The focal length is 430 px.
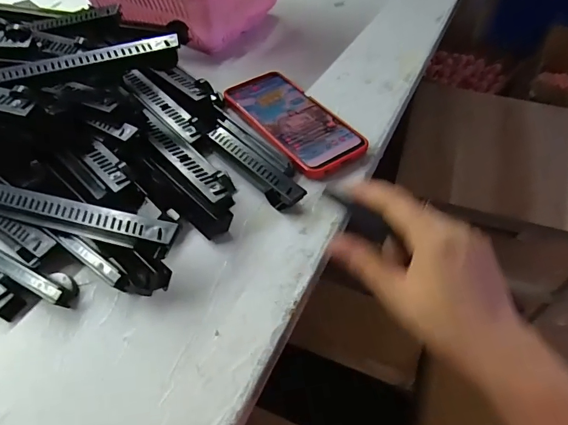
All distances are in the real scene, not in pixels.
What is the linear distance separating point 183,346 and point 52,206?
0.15 m

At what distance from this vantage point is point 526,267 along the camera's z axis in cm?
92.2

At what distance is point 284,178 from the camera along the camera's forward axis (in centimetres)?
38.6

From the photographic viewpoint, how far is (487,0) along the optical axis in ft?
4.36

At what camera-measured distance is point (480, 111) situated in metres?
0.95

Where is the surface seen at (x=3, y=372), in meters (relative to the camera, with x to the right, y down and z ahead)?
(-0.191, 0.109, 0.291)

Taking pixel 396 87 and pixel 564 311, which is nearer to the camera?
pixel 396 87

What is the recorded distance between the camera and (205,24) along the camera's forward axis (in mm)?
501

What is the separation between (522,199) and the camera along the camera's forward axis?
82.1 centimetres

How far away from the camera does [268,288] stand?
33.5 cm

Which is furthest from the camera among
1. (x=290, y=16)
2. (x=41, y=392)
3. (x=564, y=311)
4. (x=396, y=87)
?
(x=564, y=311)

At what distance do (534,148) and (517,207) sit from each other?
17.0 cm

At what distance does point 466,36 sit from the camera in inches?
53.64

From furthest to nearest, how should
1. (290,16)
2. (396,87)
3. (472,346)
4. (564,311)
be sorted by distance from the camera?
1. (564,311)
2. (290,16)
3. (396,87)
4. (472,346)

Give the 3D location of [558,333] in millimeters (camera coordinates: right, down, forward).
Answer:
(760, 336, 1184)

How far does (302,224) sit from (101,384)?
0.20 m

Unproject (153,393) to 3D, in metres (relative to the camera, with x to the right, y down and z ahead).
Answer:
(-0.086, 0.119, 0.282)

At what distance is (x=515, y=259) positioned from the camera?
92.7 centimetres

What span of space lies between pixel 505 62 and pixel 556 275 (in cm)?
74.6

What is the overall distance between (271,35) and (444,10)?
0.26 metres

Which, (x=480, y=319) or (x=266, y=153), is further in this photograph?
(x=266, y=153)

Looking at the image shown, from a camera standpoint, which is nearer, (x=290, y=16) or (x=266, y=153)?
(x=266, y=153)

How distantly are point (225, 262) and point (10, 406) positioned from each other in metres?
0.17
